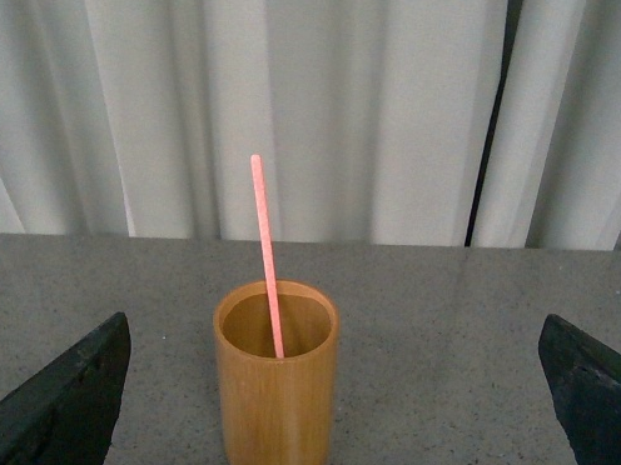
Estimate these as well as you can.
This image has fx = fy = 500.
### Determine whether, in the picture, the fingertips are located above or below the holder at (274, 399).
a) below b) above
b) above

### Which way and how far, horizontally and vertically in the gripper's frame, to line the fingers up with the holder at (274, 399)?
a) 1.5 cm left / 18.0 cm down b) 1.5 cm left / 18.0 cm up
a) 1.5 cm left / 18.0 cm down

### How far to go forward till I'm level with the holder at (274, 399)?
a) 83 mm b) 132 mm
b) 132 mm

